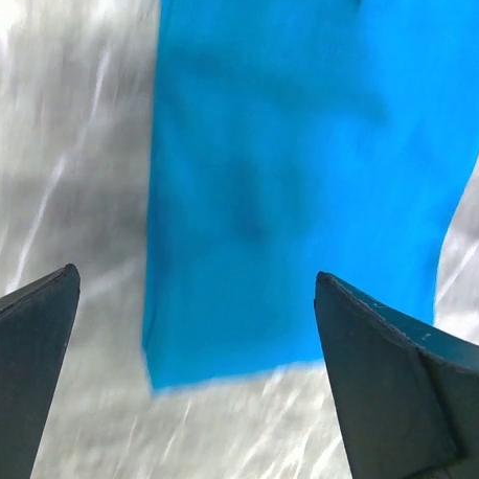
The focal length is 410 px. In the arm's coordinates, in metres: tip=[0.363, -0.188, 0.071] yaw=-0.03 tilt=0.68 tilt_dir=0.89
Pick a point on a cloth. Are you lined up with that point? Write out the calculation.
Cloth: at (323, 105)
Spot straight below the gripper: (147, 228)
Gap right in the image ≈ 0.094 m
Gap up in the image ≈ 0.057 m
Image right, in the arm's axes = (cos(yaw), sin(yaw)) = (cos(-0.03), sin(-0.03)) = (1.000, -0.030)
Image up, in the arm's axes = (-sin(yaw), cos(yaw)) = (0.030, 1.000)
Move = gap right * image right + gap up * image up = 0.094 * (1.000, -0.030) + 0.057 * (0.030, 1.000) = (0.096, 0.054) m
Target = tip + move = (0.363, -0.188) + (0.096, 0.054) = (0.459, -0.134) m
Distance to move = sqrt(0.096^2 + 0.054^2) = 0.110 m
Lined up (within 0.02 m)? 0.110 >= 0.02, so no
